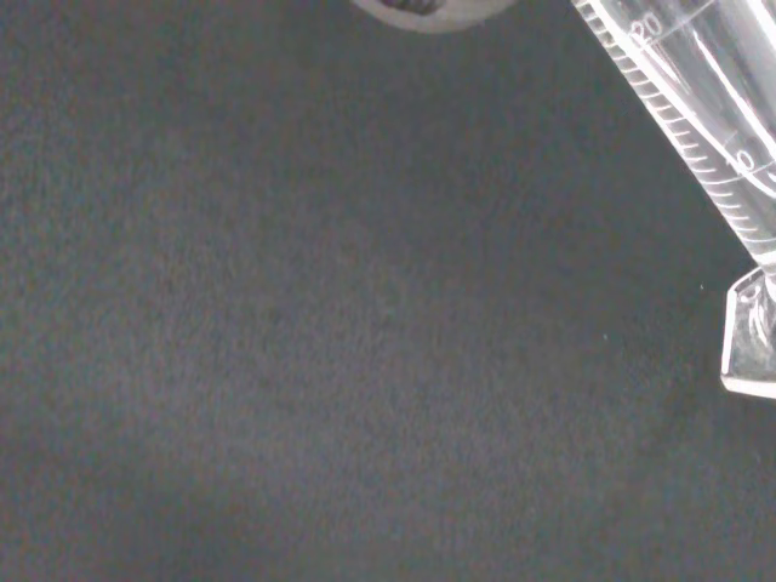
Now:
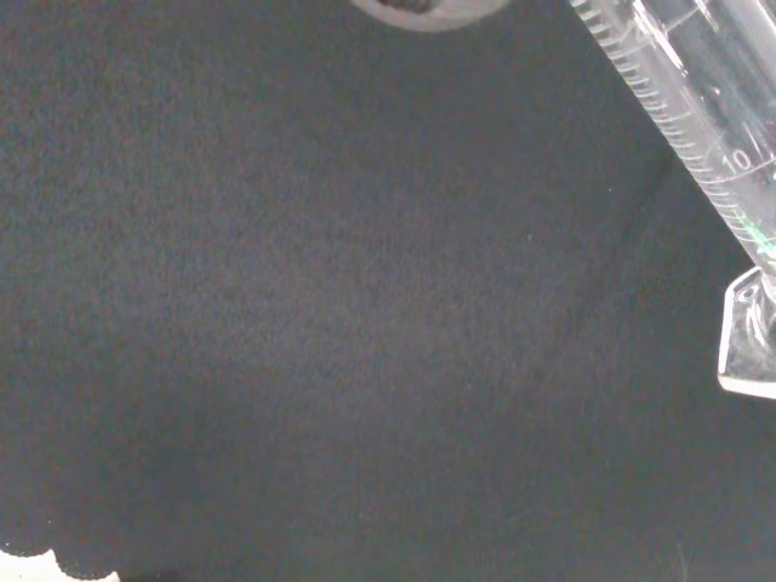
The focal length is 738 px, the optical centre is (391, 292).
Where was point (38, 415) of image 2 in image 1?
[59, 502]
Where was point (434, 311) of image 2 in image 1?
[491, 416]
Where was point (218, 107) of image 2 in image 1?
[264, 182]
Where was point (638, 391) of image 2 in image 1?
[744, 534]
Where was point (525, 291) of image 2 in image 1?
[600, 400]
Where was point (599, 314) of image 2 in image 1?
[692, 434]
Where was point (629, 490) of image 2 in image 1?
out of view
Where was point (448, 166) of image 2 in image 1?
[507, 252]
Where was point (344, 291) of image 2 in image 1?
[390, 386]
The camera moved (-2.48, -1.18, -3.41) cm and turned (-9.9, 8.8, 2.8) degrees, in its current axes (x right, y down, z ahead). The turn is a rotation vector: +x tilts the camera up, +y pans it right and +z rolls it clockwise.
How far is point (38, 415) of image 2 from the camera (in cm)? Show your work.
In image 1: (59, 502)
Lens distortion: small
Without the rotation = (59, 502) rotated by (9.9, -8.8, -2.8) degrees = (-64, 400)
Shift in x = -64 - 38 = -102 px
Pixels from centre = -64 - 391 = -455 px
Depth = (focal length * move right - pixels from centre * move ahead) / shift = (738 * (-2.48) - (-455) * (-3.41)) / (-102) = (-1830.24 - 1551.55) / (-102) = -3381.79 / (-102) = 33.2 cm
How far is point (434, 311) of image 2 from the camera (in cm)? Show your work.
In image 1: (491, 416)
Lens distortion: small
Without the rotation = (491, 416) rotated by (9.9, -8.8, -2.8) degrees = (379, 284)
Shift in x = 379 - 434 = -55 px
Pixels from centre = 379 - 391 = -12 px
Depth = (focal length * move right - pixels from centre * move ahead) / shift = (738 * (-2.48) - (-12) * (-3.41)) / (-55) = (-1830.24 - 40.92) / (-55) = -1871.16 / (-55) = 34.0 cm
